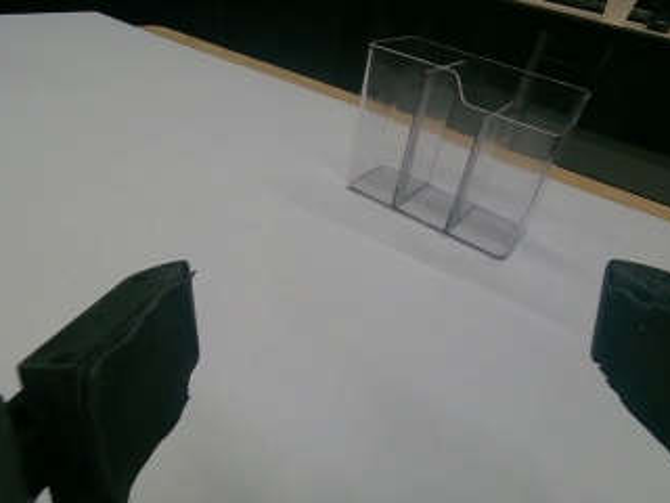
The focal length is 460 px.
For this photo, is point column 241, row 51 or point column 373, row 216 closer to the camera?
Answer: The nearer one is point column 373, row 216.
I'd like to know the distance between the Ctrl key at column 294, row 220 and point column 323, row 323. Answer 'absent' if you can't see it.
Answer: absent
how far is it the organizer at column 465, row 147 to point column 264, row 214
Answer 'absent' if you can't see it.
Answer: Around 130 mm.
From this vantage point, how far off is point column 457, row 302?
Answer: I'd estimate 250 mm.
